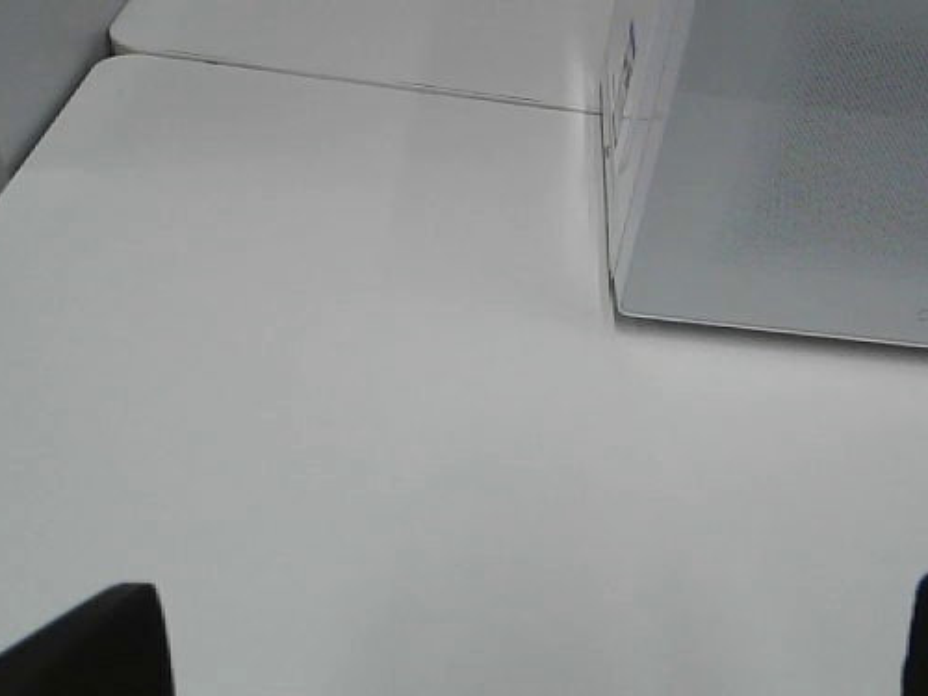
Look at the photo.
If I wanted my jaws lined up with the microwave seen at (884, 171), how far would I slide sideways?
Right: 17.3 cm.
Is the microwave seen at (884, 171) still farther away than 80 cm along the line the tool tip is pointing? (yes/no)
No.
Robot, how far up or down in your own frame do you need to shift to line up with the microwave seen at (884, 171)?
Up: 1.9 cm.
